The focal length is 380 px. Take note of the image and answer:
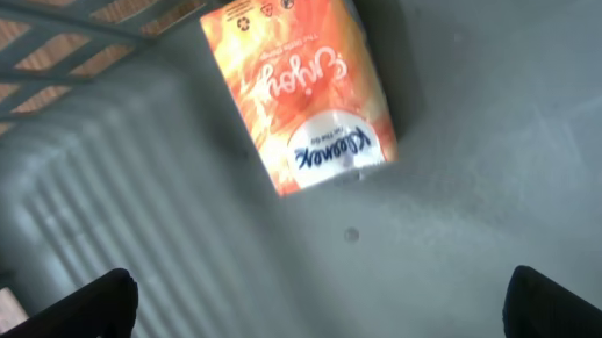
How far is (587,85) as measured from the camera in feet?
0.473

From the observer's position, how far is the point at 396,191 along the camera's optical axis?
0.558ft

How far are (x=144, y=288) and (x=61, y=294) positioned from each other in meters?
0.053

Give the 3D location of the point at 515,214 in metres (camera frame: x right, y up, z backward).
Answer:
(0.094, -0.020, -0.163)

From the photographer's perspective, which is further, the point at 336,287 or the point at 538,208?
the point at 336,287

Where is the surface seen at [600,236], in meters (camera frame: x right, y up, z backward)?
(0.129, -0.029, -0.159)

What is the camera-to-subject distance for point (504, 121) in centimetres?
15.3

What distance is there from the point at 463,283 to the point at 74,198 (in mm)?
202

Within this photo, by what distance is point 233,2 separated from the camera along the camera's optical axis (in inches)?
5.11

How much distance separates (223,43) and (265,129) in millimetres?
34

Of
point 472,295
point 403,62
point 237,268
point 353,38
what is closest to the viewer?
point 353,38

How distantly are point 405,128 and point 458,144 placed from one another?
0.024 m

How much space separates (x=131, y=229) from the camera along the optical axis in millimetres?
202

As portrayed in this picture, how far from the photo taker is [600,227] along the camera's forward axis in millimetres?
158

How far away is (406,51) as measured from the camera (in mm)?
153

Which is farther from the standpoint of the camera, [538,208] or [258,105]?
[538,208]

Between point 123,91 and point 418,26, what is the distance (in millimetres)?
134

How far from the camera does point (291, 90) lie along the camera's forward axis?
0.134m

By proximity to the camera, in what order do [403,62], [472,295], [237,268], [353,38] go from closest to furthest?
[353,38], [403,62], [472,295], [237,268]

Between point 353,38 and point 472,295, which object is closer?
point 353,38

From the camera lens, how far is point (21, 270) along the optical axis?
212mm

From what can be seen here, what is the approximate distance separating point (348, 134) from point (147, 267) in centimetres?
14.0

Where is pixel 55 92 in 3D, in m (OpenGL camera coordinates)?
(-0.105, 0.033, -0.161)
